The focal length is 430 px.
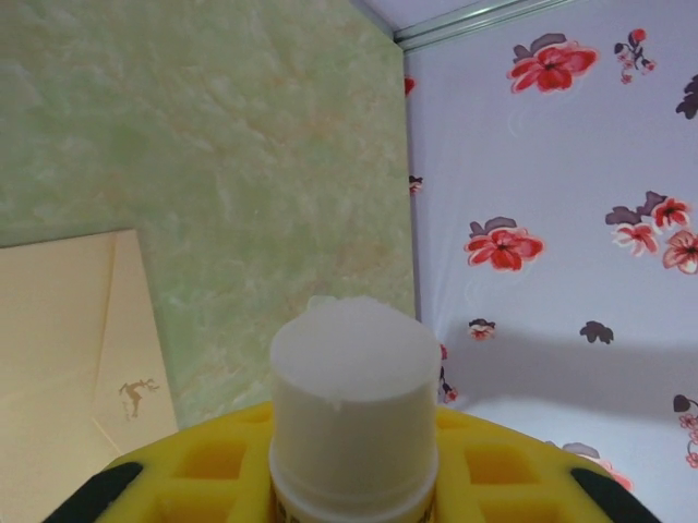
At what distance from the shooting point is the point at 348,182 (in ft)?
1.79

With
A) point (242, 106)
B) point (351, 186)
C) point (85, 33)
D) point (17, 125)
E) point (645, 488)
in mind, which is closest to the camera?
point (17, 125)

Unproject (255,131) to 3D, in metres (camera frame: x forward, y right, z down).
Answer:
(0.405, -0.088, -0.123)

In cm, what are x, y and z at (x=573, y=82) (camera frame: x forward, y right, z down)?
(61.8, 32.6, -26.0)

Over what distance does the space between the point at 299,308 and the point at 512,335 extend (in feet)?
1.28

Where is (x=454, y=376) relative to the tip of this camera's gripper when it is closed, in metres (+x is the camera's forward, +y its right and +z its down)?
(0.634, 0.178, 0.167)

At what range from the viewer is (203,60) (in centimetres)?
35.5

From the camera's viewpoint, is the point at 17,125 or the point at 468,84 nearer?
the point at 17,125

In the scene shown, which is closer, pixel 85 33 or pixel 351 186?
pixel 85 33

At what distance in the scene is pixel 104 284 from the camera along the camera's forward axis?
27.8 centimetres

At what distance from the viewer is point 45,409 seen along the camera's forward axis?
9.65 inches

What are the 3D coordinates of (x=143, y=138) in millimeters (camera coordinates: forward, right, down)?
(307, -148, -88)

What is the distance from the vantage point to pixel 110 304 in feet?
0.92

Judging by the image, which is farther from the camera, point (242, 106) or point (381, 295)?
point (381, 295)

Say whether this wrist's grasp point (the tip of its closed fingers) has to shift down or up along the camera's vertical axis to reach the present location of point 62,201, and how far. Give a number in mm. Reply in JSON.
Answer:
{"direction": "up", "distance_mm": 67}

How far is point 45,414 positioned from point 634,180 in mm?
693

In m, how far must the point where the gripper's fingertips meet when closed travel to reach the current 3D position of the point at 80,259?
0.24

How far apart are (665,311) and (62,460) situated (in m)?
0.68

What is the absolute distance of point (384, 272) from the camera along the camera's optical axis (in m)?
0.62

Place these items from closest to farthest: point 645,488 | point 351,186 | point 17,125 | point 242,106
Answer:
point 17,125 < point 242,106 < point 351,186 < point 645,488

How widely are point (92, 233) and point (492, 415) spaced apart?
2.111ft

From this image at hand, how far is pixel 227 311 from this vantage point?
1.208 feet

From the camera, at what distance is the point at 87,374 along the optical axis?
0.872 ft

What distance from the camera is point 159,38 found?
0.32 meters

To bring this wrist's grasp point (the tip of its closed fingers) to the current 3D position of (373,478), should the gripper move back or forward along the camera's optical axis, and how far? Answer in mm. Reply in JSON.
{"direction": "back", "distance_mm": 40}

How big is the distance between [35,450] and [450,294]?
1.973ft

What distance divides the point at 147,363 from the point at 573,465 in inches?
11.69
